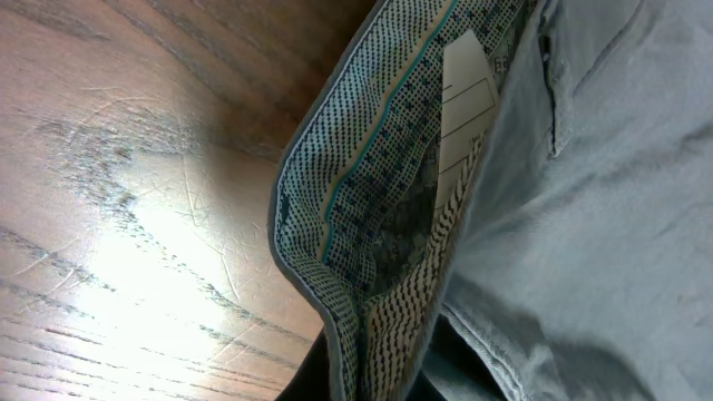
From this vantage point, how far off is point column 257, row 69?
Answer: 12.0 centimetres.
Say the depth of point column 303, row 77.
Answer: 12.5 centimetres.
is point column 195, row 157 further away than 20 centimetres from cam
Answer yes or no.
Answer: No.
